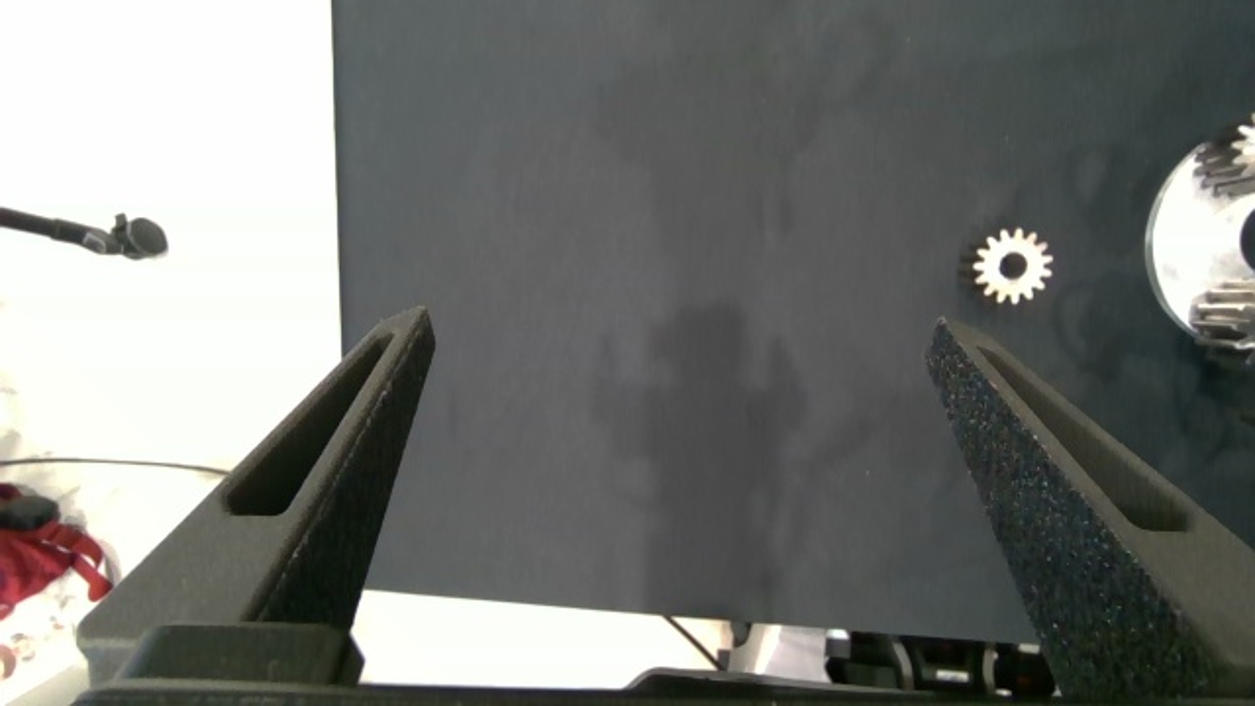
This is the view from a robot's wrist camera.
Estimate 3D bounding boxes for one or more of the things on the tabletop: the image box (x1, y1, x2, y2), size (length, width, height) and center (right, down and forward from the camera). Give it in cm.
- small metal gear: [973, 227, 1053, 304]; [4.1, 4.0, 2.6]; [22.1, -5.1, 37.3] cm

